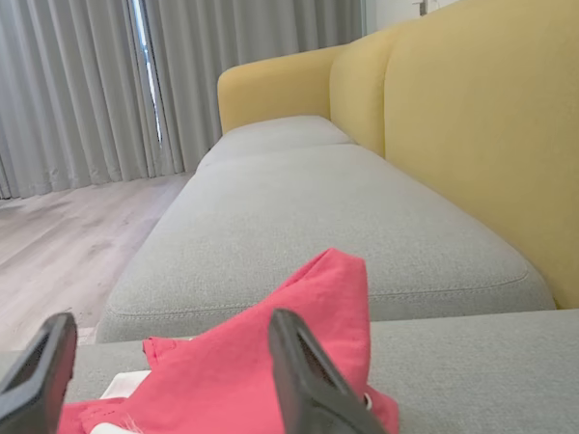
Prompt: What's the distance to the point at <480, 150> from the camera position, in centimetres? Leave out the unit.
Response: 86.4

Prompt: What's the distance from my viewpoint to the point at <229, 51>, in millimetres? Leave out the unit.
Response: 3491

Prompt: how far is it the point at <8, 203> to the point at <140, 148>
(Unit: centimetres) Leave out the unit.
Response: 113.4

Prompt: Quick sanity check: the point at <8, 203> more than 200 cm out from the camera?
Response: yes

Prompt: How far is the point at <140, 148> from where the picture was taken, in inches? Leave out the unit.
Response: 142.3

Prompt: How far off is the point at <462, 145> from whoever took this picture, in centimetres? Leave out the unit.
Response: 93.9

